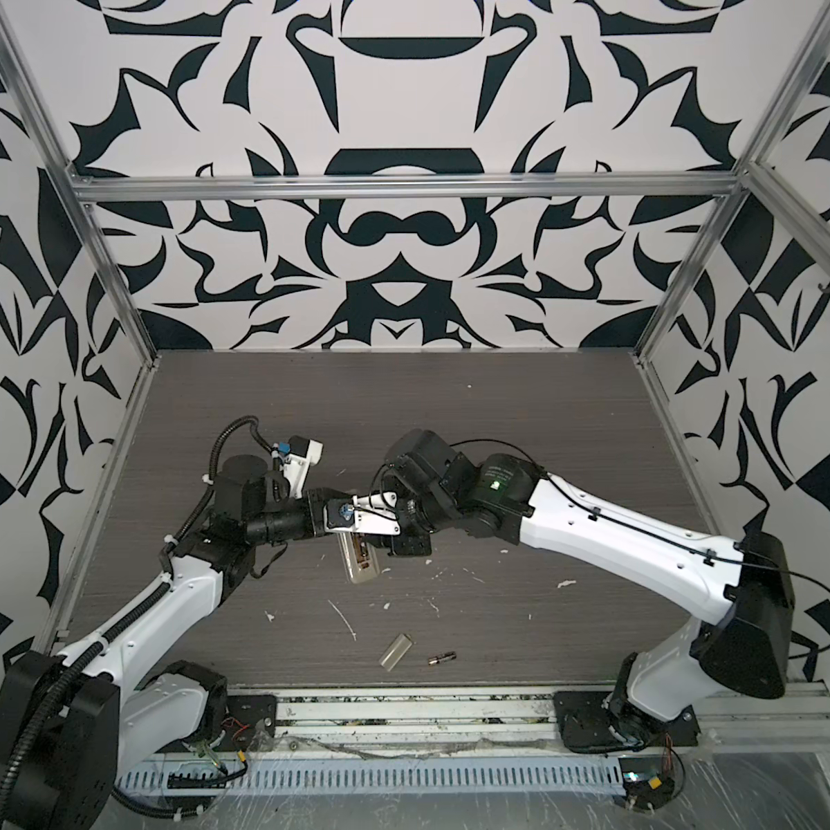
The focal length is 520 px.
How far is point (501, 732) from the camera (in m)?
0.749
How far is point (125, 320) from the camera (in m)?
1.165
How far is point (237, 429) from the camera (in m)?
0.631
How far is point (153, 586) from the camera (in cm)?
54.4
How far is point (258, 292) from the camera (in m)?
1.150
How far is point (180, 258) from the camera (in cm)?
107.2
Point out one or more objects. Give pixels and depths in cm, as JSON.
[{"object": "aluminium base rail", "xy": [352, 721], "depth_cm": 76.5}, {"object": "small green circuit board", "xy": [647, 782], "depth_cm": 71.4}, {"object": "white slotted cable duct", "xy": [184, 772], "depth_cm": 73.8}]
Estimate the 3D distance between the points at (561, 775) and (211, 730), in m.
0.477
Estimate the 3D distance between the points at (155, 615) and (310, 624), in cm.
38.7
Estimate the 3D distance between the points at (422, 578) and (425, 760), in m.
0.258
